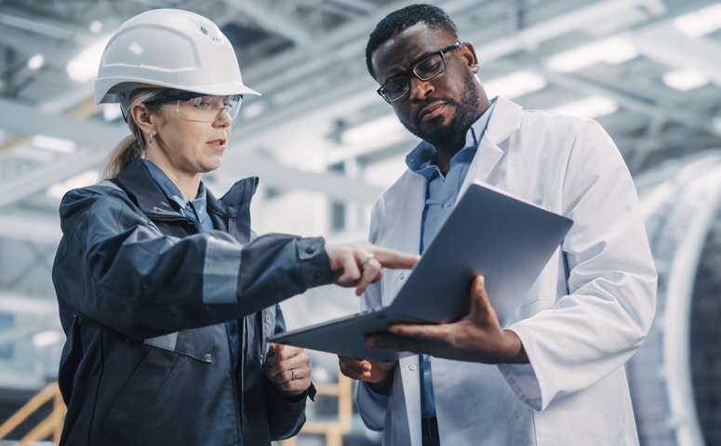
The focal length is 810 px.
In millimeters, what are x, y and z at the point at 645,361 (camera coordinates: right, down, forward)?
(1543, 754, 4406)

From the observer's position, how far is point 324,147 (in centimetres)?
913

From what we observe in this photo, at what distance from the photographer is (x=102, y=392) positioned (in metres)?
1.48

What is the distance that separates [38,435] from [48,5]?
3690 mm

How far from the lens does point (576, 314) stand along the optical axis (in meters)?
1.57

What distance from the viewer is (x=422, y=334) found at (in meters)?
1.42

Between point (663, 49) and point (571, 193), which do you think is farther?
point (663, 49)

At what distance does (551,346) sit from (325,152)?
7.70 meters

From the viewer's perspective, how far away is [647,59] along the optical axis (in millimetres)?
7984

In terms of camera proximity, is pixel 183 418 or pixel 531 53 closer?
pixel 183 418

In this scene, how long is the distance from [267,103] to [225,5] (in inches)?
40.4

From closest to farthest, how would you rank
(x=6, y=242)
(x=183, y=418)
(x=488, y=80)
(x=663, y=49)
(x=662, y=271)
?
(x=183, y=418) → (x=662, y=271) → (x=663, y=49) → (x=488, y=80) → (x=6, y=242)

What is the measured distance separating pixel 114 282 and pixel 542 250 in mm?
767

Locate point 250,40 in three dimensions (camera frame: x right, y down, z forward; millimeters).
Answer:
(-946, -1575, 7000)

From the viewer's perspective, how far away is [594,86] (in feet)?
25.8

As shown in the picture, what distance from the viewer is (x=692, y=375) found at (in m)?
4.30

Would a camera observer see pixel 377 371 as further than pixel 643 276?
Yes

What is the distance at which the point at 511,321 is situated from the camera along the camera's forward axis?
5.74ft

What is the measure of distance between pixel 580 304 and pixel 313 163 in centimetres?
797

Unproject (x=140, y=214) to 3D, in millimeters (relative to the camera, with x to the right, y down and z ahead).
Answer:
(-429, -17, 1587)

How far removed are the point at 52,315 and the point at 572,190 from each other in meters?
10.4

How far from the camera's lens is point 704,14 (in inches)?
265

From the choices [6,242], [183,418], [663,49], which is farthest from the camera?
[6,242]
